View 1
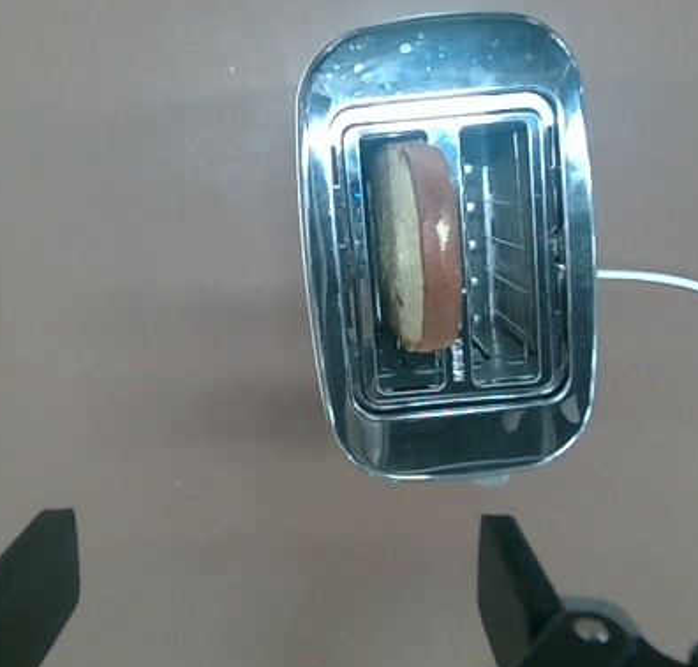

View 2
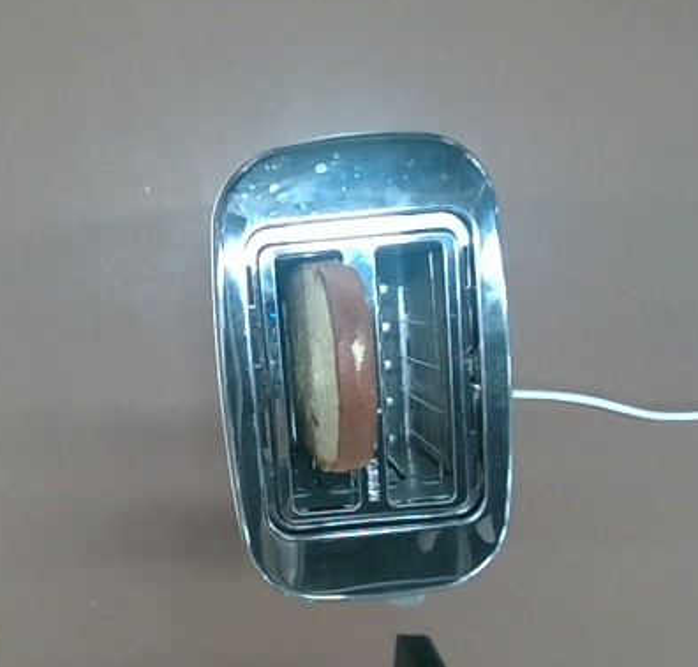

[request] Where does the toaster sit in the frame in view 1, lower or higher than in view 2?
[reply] Higher
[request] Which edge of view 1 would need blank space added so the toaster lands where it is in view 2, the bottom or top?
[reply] Top
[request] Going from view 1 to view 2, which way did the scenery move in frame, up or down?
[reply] Down
